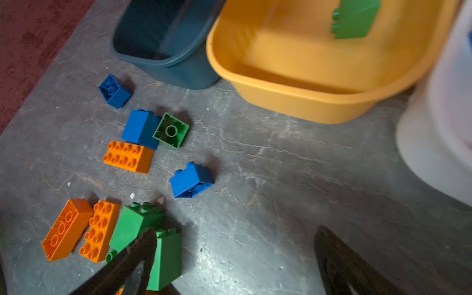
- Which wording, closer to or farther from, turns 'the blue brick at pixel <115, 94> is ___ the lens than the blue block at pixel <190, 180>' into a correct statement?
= farther from
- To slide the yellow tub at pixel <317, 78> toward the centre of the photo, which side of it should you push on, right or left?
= right
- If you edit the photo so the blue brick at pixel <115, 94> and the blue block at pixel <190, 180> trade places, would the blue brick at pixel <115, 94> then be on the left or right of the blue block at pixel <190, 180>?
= right
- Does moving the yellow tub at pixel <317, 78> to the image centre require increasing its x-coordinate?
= no
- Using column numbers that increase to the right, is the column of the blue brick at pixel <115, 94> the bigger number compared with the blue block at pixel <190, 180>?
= no
